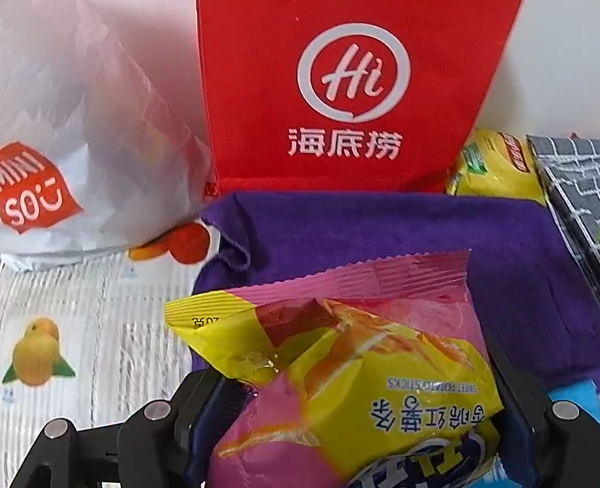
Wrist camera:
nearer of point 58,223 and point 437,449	point 437,449
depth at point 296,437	2.9 in
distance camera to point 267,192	13.3 in
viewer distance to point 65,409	9.3 in
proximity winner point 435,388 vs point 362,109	point 435,388
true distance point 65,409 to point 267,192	10.3 in
